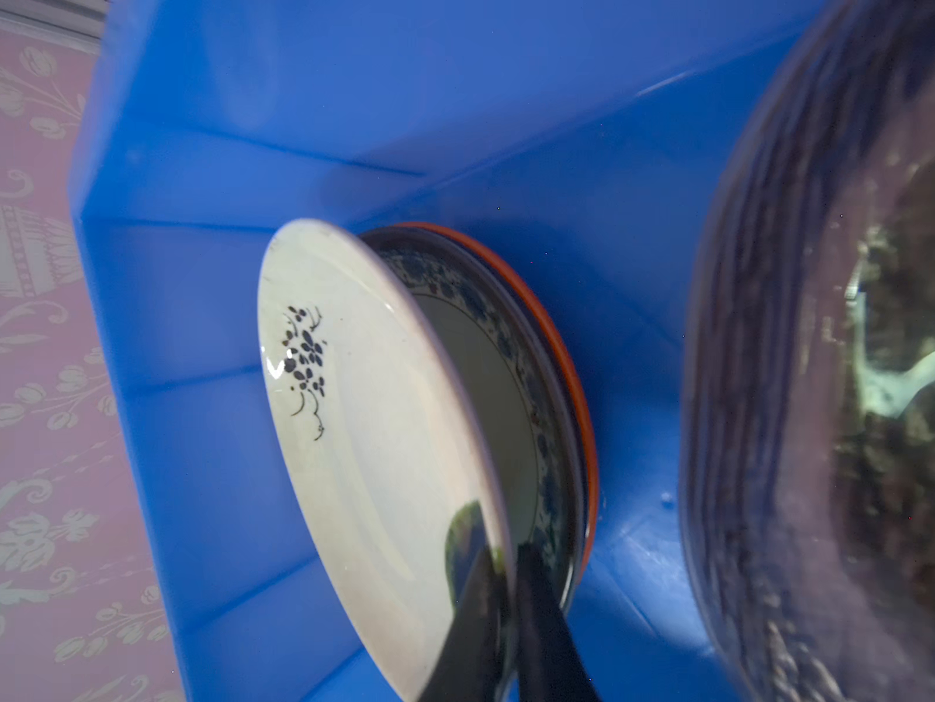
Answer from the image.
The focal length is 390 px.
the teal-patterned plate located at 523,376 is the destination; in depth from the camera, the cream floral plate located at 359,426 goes closer
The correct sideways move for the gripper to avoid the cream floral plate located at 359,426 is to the right.
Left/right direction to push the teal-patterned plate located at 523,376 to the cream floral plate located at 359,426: left.
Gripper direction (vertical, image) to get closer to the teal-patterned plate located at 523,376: up.
